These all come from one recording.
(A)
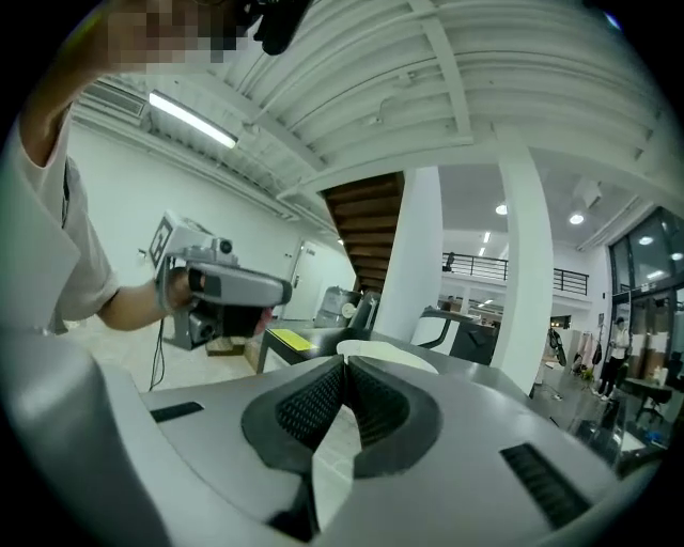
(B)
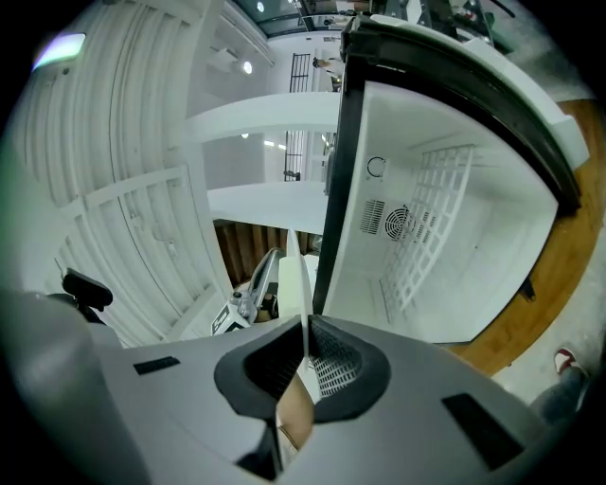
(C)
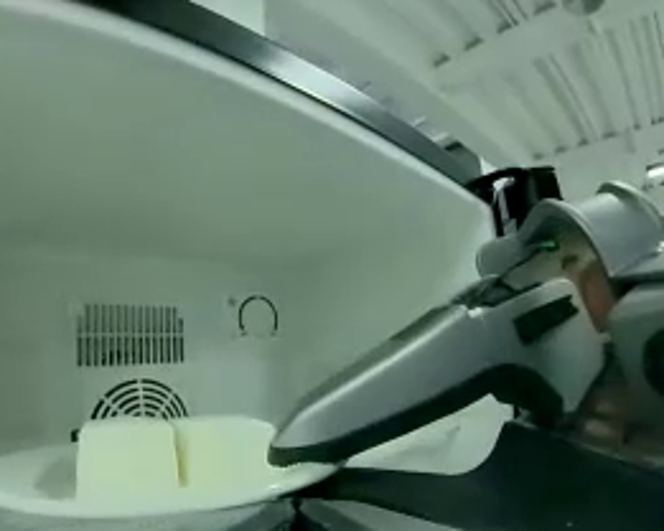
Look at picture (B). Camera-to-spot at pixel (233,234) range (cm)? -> 216 cm.
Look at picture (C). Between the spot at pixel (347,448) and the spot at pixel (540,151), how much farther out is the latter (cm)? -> 358 cm.
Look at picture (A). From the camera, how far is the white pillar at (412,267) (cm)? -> 158 cm.
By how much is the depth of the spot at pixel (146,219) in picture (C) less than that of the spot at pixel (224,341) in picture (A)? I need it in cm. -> 212 cm.
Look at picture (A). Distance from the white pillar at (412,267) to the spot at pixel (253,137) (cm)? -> 265 cm.
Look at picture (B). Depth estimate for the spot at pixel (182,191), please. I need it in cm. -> 125 cm.
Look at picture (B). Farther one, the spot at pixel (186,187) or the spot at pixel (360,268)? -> The spot at pixel (186,187).
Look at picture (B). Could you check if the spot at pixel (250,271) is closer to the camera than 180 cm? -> Nope.
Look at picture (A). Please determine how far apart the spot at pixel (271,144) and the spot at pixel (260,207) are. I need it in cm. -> 175 cm.
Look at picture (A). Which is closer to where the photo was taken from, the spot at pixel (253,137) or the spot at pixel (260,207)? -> The spot at pixel (253,137).
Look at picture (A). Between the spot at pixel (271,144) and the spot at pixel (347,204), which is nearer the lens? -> The spot at pixel (271,144).
